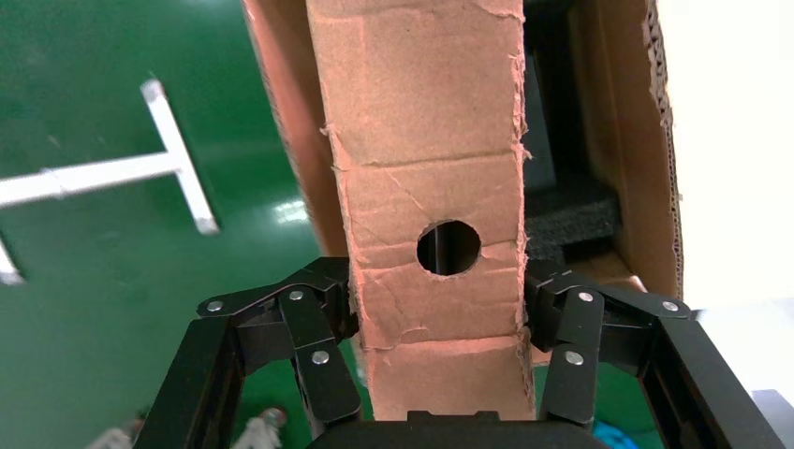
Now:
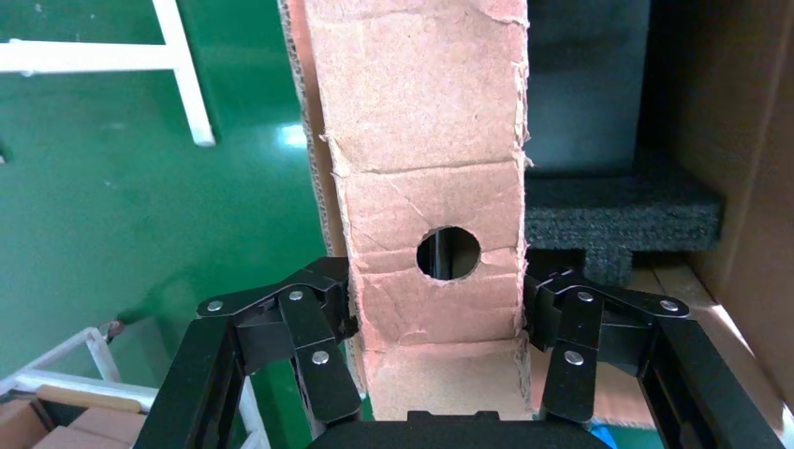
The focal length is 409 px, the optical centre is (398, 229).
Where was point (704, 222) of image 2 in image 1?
[605, 214]
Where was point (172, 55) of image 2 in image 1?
[173, 159]
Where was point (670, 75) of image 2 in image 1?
[567, 112]
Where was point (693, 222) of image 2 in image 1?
[597, 215]
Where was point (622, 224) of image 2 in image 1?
[547, 226]
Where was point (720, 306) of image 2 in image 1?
[637, 275]
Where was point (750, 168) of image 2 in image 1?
[622, 169]
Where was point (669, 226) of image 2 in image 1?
[582, 221]
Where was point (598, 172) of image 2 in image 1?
[530, 192]
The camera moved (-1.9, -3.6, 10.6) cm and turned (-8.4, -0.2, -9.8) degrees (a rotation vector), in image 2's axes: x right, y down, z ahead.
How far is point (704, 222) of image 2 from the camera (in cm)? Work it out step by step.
Match in image 1: (605, 214)
Lens distortion: small
With the camera's turn undone = (605, 214) rotated by (8.4, 0.2, 9.8) degrees = (614, 190)
Disparity in x = 614 - 704 = -90 px
Pixels from centre = 614 - 398 = 216 px
Depth = (focal length · move right - pixels from centre · move ahead) / disparity = (409 · (-1.9) - 216 · 10.6) / (-90) = (-777.1 - 2289.6) / (-90) = -3066.7 / (-90) = 34.1 cm
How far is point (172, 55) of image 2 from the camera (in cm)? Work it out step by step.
Match in image 1: (173, 159)
Lens distortion: small
With the camera's turn undone = (173, 159) rotated by (8.4, 0.2, 9.8) degrees = (186, 56)
Disparity in x = 186 - 172 = 14 px
Pixels from centre = 186 - 398 = -212 px
Depth = (focal length · move right - pixels from centre · move ahead) / disparity = (409 · (-1.9) - (-212) · 10.6) / 14 = (-777.1 - (-2247.2)) / 14 = 1470.1 / 14 = 105.0 cm
